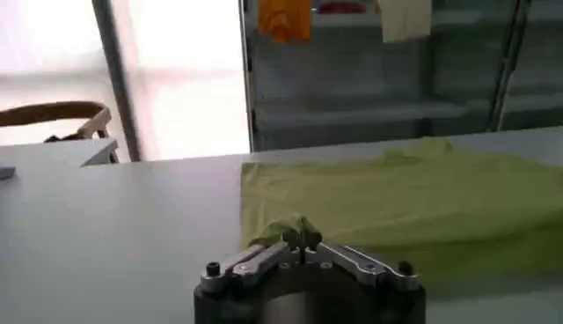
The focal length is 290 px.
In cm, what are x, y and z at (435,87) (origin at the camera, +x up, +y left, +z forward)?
(40.1, -78.3, 148.3)

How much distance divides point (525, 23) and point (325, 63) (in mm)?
773

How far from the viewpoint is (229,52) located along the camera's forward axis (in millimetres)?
1559

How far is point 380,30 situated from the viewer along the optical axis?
1410mm

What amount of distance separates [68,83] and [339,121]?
4.841ft

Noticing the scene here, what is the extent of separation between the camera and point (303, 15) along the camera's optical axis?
100.9 cm

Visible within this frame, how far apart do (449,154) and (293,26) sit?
70.6 cm

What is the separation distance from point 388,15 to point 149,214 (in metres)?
1.062

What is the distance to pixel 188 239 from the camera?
0.337 metres

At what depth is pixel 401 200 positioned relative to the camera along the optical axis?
40.2 centimetres

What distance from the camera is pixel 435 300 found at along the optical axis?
0.808ft

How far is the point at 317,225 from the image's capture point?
35.4 cm

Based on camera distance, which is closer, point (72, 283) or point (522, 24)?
point (72, 283)

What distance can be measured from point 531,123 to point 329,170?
1798 millimetres

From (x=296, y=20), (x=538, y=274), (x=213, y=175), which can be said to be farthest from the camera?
(x=296, y=20)

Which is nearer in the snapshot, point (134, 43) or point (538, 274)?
point (538, 274)

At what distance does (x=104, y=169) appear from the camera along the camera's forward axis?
1.811 feet

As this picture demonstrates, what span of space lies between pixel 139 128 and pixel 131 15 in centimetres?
59.6

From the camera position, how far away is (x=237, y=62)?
157.9 cm

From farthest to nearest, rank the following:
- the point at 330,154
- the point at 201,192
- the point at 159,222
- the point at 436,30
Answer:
the point at 436,30
the point at 330,154
the point at 201,192
the point at 159,222

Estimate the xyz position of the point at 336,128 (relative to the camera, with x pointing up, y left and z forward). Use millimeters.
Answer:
(194, -286, 1540)

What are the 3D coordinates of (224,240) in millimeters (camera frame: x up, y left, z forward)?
(-86, 66, 333)
